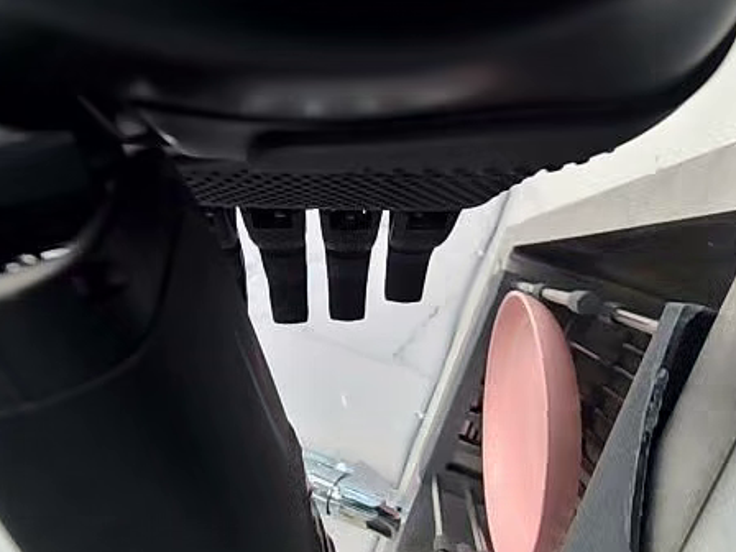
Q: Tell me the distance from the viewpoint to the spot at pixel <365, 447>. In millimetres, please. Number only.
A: 656
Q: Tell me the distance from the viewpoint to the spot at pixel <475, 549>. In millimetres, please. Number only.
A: 396
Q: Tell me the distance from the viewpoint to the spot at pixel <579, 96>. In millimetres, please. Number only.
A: 57
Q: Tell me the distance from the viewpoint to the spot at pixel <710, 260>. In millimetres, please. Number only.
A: 158
